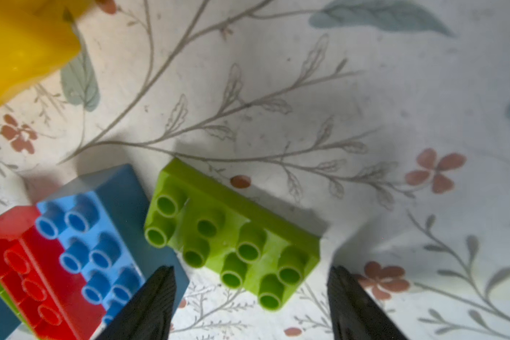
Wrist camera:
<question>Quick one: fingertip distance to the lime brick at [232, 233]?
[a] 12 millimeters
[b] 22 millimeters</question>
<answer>b</answer>
